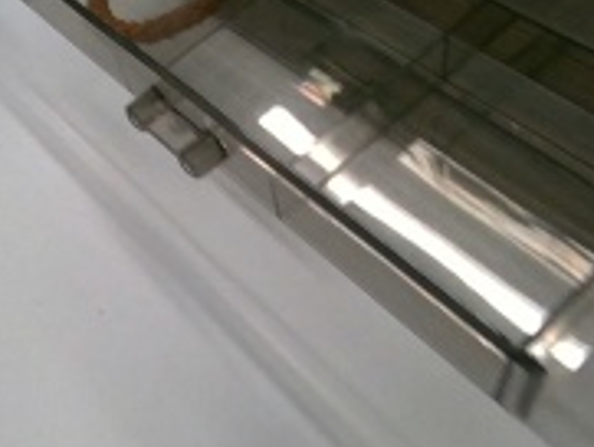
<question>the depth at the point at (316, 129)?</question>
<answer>That's 25.8 centimetres.</answer>
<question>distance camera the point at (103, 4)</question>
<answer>About 25.4 centimetres from the camera.</answer>
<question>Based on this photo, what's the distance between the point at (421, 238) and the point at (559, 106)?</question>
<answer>I'd say 6.2 centimetres.</answer>
